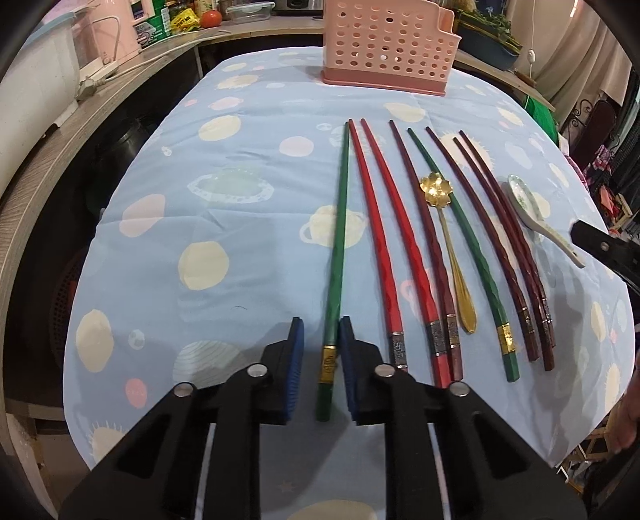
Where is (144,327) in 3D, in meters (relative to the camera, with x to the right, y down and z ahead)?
(-0.110, 0.043, 0.120)

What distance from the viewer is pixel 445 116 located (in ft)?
0.778

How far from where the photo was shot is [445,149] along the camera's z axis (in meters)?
0.199

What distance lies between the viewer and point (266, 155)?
7.39 inches

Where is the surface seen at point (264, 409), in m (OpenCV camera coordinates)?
(-0.017, 0.045, 0.063)

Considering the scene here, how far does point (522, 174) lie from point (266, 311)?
0.299m

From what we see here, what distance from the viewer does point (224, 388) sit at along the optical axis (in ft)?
0.215

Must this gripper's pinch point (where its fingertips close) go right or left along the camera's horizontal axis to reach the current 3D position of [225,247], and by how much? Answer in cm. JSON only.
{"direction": "left", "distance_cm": 6.0}

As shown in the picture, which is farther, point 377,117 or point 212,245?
point 377,117

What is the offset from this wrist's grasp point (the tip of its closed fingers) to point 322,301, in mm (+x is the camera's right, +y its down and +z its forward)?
(1, -12, 4)

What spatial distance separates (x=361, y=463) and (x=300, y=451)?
32 millimetres

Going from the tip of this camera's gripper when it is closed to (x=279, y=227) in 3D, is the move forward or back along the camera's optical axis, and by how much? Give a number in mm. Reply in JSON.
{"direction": "forward", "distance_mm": 25}

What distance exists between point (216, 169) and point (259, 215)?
6.7 cm

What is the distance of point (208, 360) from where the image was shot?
11.6 centimetres

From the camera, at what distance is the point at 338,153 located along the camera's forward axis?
19.1 centimetres

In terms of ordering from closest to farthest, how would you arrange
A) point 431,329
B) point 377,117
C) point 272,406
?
point 272,406 → point 431,329 → point 377,117

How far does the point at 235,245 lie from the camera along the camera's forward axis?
0.149 metres

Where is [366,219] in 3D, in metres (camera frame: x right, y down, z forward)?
(0.030, -0.027, 0.161)

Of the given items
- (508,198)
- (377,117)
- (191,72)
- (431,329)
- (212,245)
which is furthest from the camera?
(191,72)

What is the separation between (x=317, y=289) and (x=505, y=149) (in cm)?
28.9

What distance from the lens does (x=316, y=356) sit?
0.121m

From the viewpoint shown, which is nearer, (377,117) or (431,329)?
(431,329)

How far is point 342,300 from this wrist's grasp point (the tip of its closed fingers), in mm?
18

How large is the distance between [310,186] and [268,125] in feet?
0.320

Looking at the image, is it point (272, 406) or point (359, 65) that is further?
point (359, 65)

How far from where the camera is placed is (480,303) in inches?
5.29

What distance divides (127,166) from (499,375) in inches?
24.08
